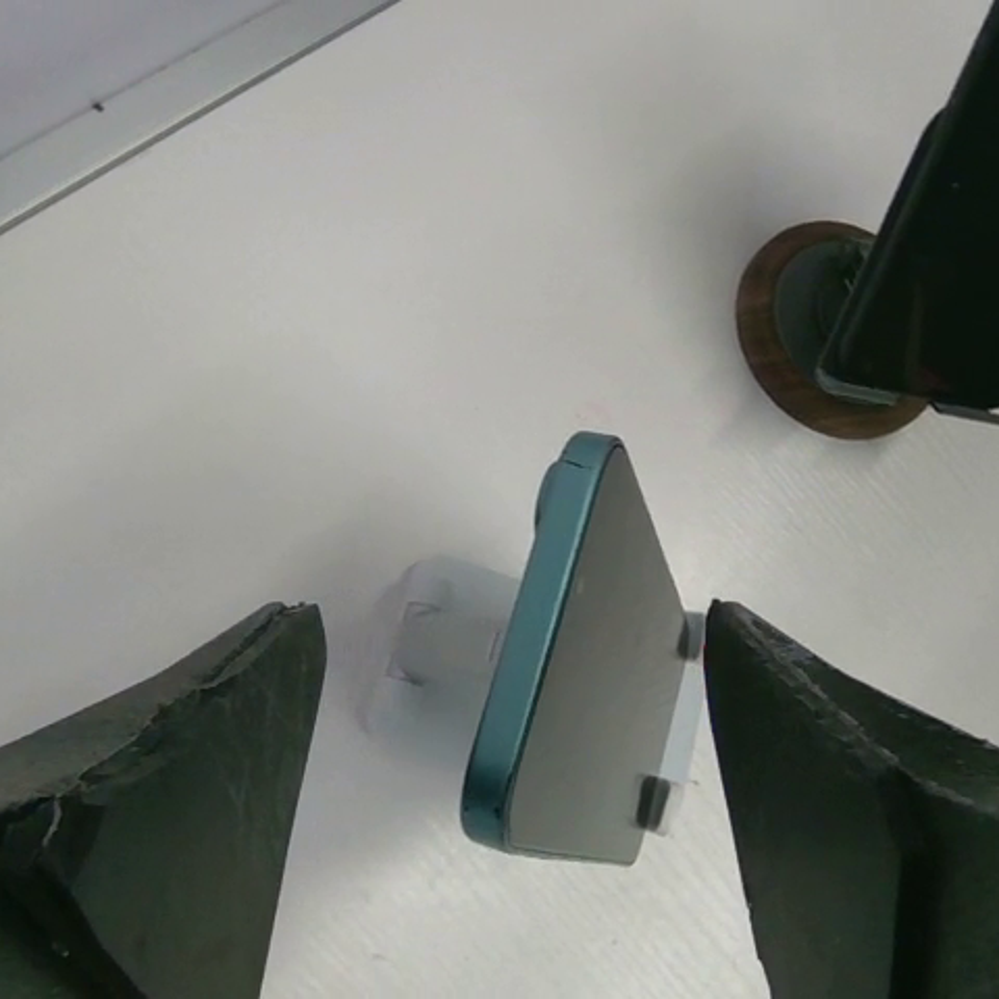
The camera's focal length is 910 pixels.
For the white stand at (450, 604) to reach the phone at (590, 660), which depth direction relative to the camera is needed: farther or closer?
Closer
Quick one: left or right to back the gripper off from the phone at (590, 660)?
Left
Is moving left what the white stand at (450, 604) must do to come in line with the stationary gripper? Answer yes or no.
No
